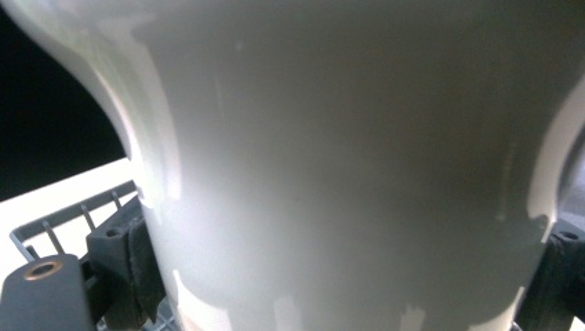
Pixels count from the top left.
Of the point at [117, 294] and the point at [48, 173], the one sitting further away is the point at [48, 173].
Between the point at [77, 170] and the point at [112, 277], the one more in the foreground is the point at [112, 277].
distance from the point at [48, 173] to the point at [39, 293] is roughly 0.50m
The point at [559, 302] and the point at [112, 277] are 0.10m apart.
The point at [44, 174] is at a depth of 0.44m.
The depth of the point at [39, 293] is 0.06m.
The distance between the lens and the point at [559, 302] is 0.07m.
